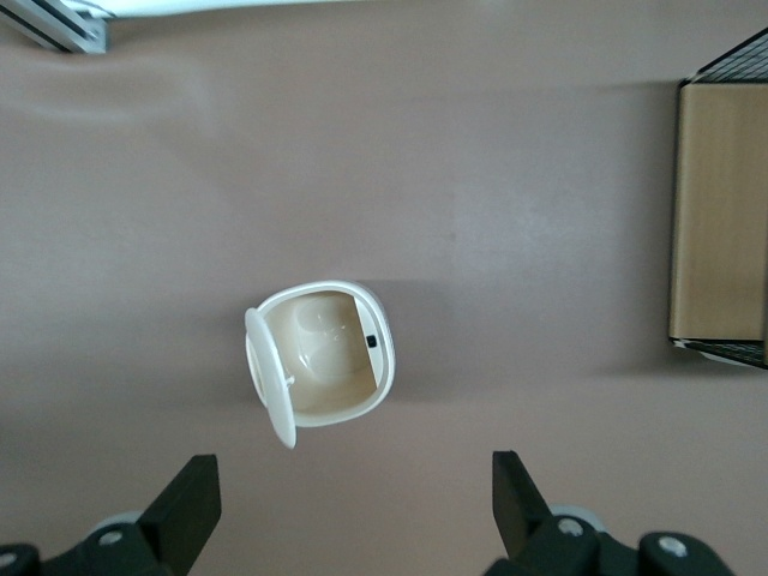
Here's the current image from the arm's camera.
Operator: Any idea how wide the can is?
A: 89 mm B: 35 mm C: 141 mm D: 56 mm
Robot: C
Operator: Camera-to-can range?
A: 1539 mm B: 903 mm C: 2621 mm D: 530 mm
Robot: D
